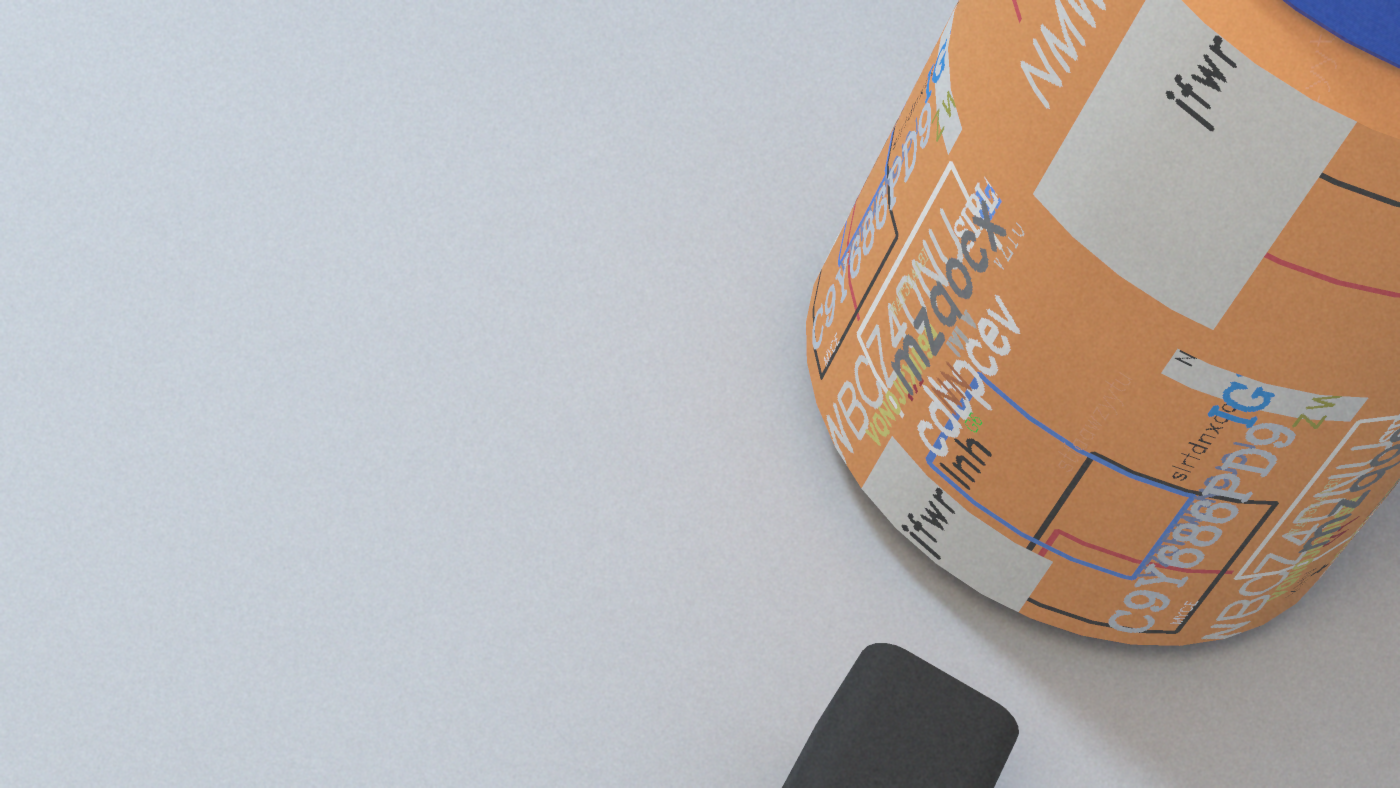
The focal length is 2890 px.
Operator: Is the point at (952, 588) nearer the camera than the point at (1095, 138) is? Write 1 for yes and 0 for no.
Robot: 0
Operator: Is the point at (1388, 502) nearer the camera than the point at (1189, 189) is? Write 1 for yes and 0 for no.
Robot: 0
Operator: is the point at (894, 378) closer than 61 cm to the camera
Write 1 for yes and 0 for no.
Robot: 1
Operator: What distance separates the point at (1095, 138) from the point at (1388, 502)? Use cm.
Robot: I'd say 12.3 cm.
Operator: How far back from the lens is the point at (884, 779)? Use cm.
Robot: Maybe 35.1 cm.
